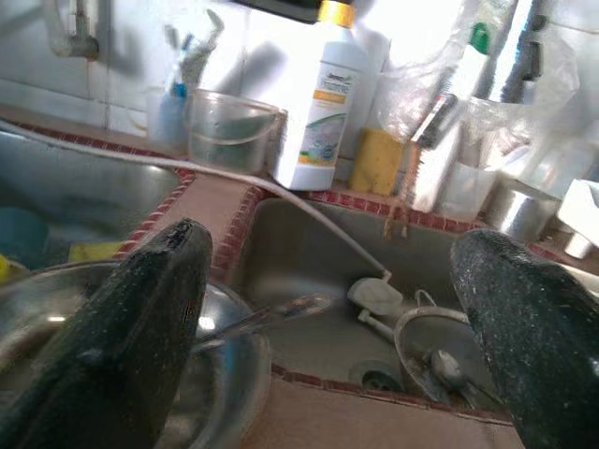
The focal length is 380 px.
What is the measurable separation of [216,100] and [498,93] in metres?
0.30

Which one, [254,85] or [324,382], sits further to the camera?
[254,85]

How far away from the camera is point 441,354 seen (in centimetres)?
46.6

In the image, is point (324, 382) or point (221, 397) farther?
point (324, 382)

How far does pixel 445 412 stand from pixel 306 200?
336mm

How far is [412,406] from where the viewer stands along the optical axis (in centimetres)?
21.3

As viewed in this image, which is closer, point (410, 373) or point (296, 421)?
point (296, 421)

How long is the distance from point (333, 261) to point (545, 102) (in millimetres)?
320

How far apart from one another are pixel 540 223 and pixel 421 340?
0.24 metres

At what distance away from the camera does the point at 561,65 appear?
0.41m

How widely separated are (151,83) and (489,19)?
0.46 metres

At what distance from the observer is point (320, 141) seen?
1.577 ft

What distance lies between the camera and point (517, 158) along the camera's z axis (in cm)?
49.3

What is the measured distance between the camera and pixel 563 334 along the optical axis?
0.06m

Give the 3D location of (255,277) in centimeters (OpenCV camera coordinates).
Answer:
(-6.2, 8.1, 51.8)

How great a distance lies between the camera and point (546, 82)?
1.339 ft

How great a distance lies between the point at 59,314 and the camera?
0.21 meters

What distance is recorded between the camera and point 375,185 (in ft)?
1.84

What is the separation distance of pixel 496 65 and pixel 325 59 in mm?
180

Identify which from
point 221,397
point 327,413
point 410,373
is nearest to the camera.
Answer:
point 221,397

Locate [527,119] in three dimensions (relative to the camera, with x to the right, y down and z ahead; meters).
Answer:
(0.264, -0.115, 0.437)

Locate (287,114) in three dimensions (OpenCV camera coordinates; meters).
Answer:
(-0.016, -0.133, 0.481)

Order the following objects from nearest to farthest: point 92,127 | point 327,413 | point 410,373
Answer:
point 327,413 → point 410,373 → point 92,127
